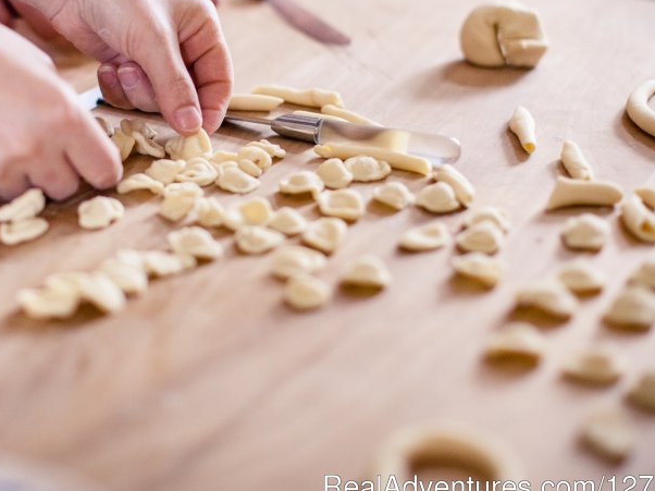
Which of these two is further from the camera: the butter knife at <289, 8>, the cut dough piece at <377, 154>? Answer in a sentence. When the butter knife at <289, 8> and the cut dough piece at <377, 154> are compared by camera distance, the farther is the butter knife.
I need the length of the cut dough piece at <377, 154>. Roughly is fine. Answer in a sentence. In real life, the cut dough piece at <377, 154> is about 7 centimeters long.
